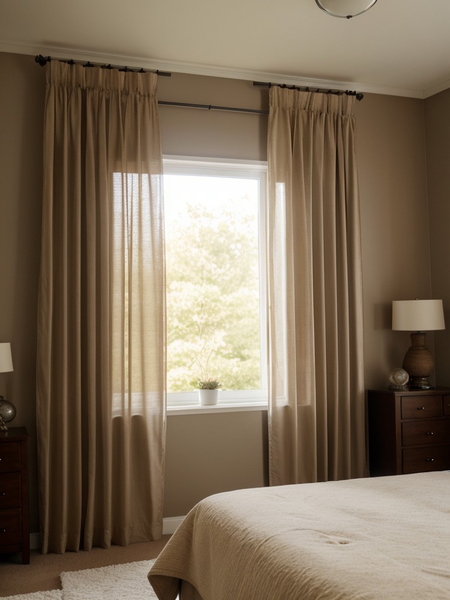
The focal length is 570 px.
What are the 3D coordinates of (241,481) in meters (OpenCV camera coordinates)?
(0.11, 1.24, 3.89)

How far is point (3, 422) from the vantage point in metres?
3.25

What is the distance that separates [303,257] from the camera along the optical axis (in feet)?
13.1

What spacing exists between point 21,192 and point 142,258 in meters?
0.85

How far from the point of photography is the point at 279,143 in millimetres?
4027

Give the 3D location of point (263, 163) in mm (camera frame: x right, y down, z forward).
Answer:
(279, -974, 4086)

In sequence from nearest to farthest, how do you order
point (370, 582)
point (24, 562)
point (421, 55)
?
point (370, 582), point (24, 562), point (421, 55)

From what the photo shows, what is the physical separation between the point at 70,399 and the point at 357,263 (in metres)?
2.18

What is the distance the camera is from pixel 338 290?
4.10m

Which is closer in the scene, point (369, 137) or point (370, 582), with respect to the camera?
point (370, 582)

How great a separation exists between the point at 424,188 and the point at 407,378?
5.09 feet

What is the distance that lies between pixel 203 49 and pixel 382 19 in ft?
3.65

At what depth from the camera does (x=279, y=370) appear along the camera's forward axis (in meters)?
3.91

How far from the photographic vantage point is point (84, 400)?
3.54 meters

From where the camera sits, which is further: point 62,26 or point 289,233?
point 289,233

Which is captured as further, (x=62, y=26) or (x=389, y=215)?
(x=389, y=215)

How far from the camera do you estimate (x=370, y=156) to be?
4367 mm

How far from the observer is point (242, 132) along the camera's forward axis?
405cm

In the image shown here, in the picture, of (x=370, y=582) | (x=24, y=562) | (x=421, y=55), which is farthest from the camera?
(x=421, y=55)

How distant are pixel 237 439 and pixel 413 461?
1.19 m

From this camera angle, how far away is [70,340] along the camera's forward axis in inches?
139

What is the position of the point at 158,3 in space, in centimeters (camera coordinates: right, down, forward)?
(-37, -163, 314)

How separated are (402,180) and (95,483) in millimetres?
3138
